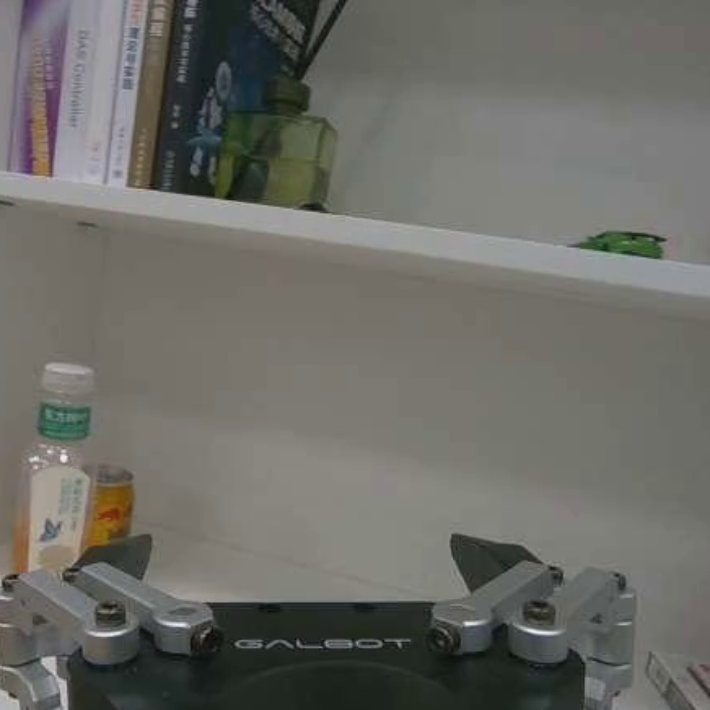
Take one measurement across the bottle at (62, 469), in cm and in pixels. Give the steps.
Real size ≈ 5.7 cm
Opposite edges: (21, 465), (94, 473)
Size in pixels = sqrt((94 - 21)^2 + (473 - 465)^2) = 73 px
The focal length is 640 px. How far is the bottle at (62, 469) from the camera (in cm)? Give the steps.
Distance = focal length * real size / size in pixels = 640 * 5.7 / 73 = 50.0 cm
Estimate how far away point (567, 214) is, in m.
0.596
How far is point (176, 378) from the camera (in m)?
0.716
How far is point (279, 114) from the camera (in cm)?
53.5
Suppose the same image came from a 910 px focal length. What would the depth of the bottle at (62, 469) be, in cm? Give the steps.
Distance = focal length * real size / size in pixels = 910 * 5.7 / 73 = 71.1 cm
